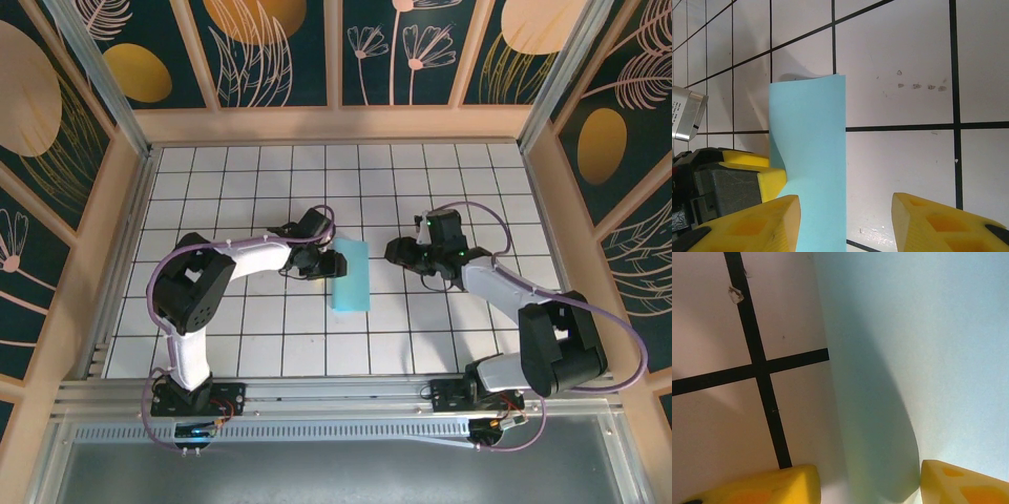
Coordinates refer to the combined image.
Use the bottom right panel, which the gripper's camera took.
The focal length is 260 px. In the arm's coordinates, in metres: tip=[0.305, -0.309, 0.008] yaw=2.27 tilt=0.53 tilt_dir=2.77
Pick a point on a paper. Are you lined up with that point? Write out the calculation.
Paper: pixel (929, 335)
Going straight down, the gripper lands at: (863, 469)
Gap right in the image ≈ 0.029 m
Gap up in the image ≈ 0.048 m
Image right, in the arm's axes = (cos(yaw), sin(yaw)) = (cos(2.27), sin(2.27)) = (-0.644, 0.765)
Image up, in the arm's axes = (-sin(yaw), cos(yaw)) = (-0.765, -0.644)
Move = gap right × image right + gap up × image up = 0.029 × (-0.644, 0.765) + 0.048 × (-0.765, -0.644) = (-0.055, -0.009) m
New position = tip + move = (0.305, -0.309) + (-0.055, -0.009) = (0.250, -0.318) m
Length of the move = √((-0.055)² + (-0.009)²) = 0.056 m
Lined up (within 0.02 m)? 0.056 ≥ 0.02, so no
